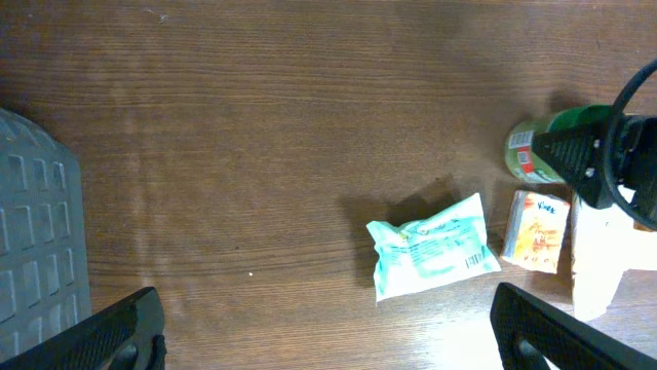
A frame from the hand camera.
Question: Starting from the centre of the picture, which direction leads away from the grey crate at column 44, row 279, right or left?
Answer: right

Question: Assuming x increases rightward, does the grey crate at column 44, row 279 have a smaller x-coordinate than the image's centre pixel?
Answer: yes

